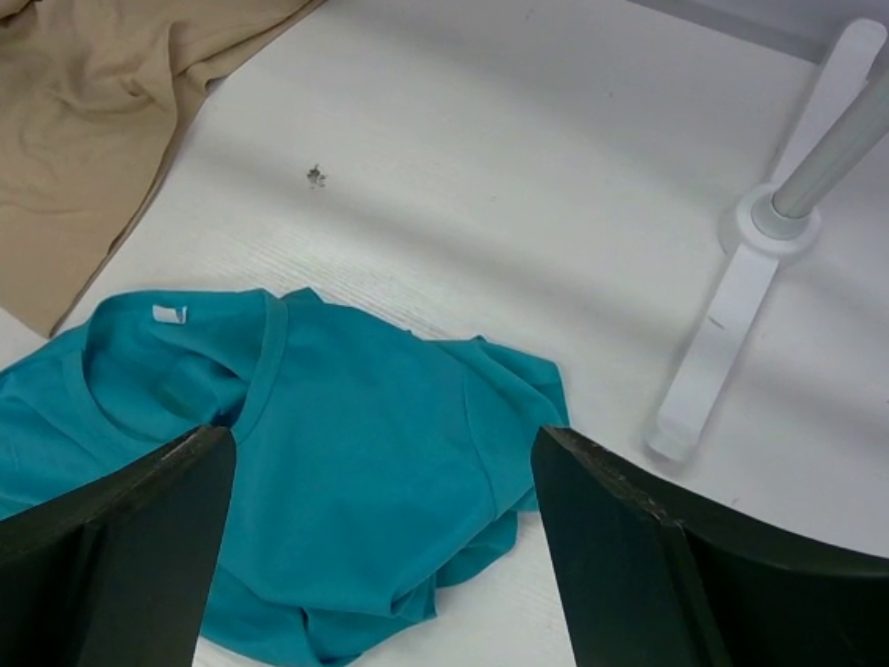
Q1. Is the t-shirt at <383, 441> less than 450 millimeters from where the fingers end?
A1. Yes

